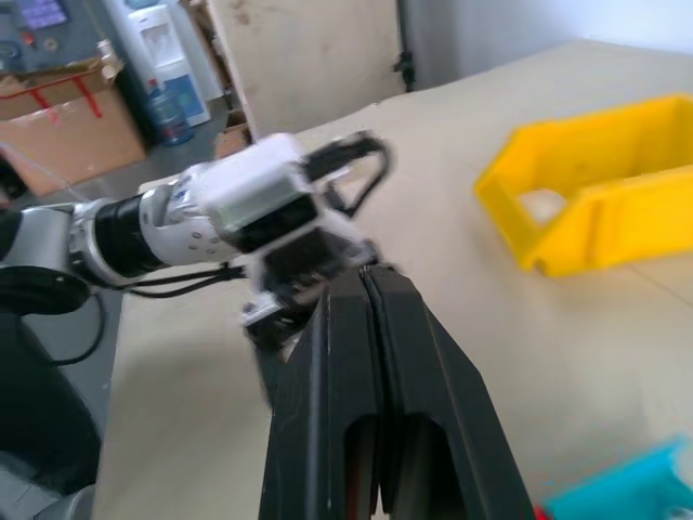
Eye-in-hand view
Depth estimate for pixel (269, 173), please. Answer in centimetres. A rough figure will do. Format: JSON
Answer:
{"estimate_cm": 20}
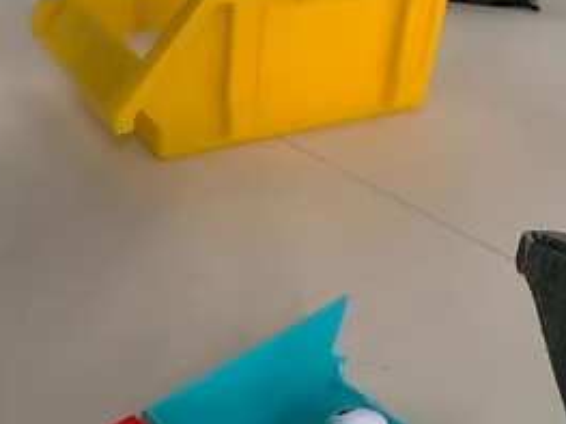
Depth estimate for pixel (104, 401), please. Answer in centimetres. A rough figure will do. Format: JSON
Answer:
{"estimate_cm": 28}
